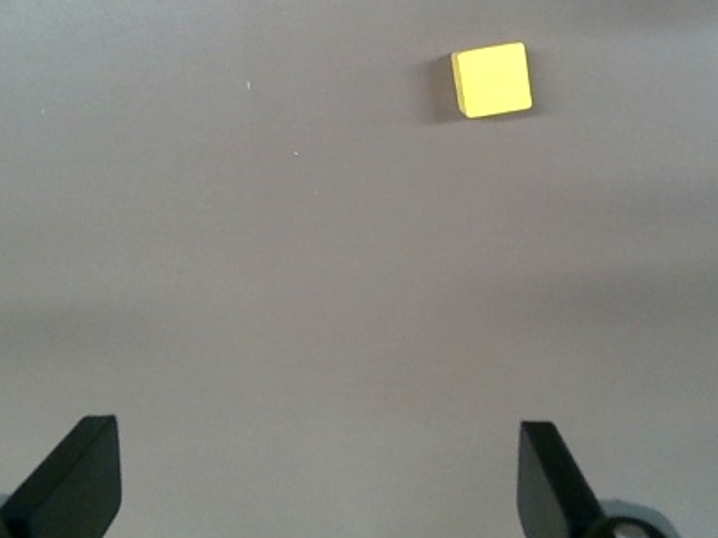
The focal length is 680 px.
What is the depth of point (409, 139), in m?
0.565
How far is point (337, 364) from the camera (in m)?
0.606
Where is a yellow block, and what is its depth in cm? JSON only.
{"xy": [493, 78], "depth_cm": 50.5}
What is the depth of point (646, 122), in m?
0.560
